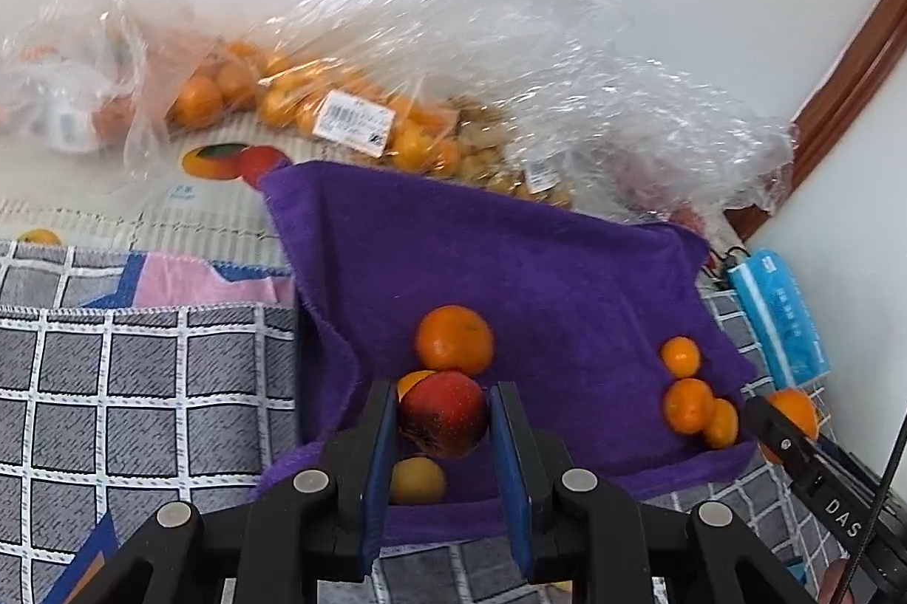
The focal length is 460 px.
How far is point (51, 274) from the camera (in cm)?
18.3
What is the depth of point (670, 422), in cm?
28.4
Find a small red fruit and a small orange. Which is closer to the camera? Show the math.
Small red fruit: at (443, 411), depth: about 11.6 cm
Small orange: at (452, 338), depth: about 23.0 cm
Compare the depths: 11.6 < 23.0
Answer: small red fruit
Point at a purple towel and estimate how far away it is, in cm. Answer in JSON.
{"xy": [583, 301], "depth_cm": 33.1}
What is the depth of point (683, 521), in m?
0.068
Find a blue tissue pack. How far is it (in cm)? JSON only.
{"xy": [772, 301], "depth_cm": 38.9}
